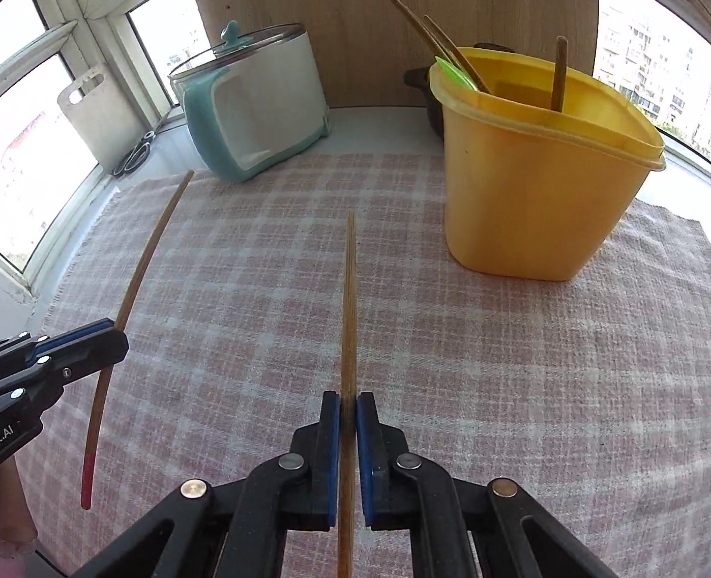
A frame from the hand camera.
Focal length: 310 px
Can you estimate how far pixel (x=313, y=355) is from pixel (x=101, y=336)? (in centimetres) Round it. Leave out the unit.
14
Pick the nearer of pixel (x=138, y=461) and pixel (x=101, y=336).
pixel (x=101, y=336)
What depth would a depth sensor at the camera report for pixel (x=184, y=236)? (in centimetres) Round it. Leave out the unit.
30
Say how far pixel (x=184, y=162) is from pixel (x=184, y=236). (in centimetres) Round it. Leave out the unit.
19
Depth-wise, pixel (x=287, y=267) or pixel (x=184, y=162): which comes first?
pixel (x=287, y=267)
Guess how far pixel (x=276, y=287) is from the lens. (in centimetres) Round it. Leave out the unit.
25
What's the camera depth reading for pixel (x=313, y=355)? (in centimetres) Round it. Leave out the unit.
21
